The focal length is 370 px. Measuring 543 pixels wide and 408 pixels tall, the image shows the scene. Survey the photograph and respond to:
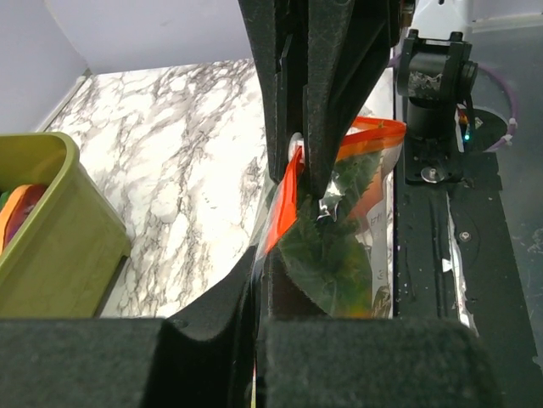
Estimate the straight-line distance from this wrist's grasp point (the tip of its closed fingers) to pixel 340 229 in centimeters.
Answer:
4.4

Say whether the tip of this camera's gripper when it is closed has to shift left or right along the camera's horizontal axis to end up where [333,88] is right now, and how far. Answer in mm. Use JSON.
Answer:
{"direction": "right", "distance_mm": 29}

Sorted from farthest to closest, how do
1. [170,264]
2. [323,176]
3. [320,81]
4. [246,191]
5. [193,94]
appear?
[193,94] > [246,191] > [170,264] > [323,176] > [320,81]

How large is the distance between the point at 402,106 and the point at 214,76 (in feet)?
1.301

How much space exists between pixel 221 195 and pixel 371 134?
0.388m

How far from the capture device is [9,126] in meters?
0.754

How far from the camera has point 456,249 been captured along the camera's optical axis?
1.337 ft

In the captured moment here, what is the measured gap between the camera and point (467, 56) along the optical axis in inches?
16.35

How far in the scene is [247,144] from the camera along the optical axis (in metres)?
0.607

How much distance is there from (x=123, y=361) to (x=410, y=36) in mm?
467

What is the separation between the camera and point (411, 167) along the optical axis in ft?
1.606

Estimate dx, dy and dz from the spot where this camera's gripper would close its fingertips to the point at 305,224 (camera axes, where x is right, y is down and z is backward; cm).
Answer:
(1.9, -1.1, -0.8)

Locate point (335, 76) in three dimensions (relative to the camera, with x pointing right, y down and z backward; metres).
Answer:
(0.025, -0.050, -0.143)

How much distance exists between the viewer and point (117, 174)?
63.5 centimetres

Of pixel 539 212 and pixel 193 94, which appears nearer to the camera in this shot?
pixel 539 212

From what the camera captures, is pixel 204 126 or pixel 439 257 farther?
pixel 204 126

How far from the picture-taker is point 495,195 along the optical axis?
1.434 feet

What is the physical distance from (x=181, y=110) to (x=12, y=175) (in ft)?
0.998

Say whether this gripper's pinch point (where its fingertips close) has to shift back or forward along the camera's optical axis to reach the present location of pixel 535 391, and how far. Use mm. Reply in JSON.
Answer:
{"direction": "forward", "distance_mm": 161}

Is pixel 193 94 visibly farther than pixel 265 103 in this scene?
Yes

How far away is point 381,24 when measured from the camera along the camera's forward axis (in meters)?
0.151

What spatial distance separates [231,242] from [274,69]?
0.366 m

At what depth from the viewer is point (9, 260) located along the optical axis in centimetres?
32.4

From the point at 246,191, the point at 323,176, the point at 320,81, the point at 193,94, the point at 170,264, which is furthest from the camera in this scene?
the point at 193,94

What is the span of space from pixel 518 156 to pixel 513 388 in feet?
0.950

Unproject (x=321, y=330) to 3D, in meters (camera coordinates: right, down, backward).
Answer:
(0.004, 0.011, -0.033)

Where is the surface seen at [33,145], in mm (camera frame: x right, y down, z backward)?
(-298, -73, -462)
